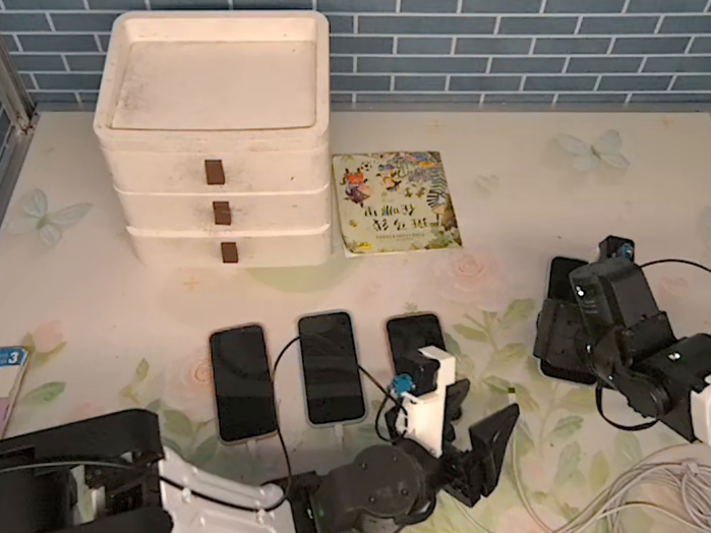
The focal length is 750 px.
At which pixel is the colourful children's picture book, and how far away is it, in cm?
(393, 202), 110.7 cm
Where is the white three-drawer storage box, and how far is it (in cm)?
(213, 130), 86.4 cm
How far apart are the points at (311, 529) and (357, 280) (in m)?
0.417
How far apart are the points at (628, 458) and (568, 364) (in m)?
0.178
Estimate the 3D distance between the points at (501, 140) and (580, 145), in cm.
12.5
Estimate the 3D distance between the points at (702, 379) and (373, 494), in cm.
27.6
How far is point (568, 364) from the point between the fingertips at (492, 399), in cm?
9.7
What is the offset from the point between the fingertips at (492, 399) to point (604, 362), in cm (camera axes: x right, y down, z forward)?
9.6, -5.1, -5.3
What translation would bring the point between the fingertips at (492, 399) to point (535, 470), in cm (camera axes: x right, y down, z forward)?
6.9, 11.3, 10.2
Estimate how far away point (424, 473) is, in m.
0.676
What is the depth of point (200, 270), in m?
1.026
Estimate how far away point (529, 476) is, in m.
0.863
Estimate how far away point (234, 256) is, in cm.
100.7
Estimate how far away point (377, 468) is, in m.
0.600
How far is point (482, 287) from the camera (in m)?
1.020
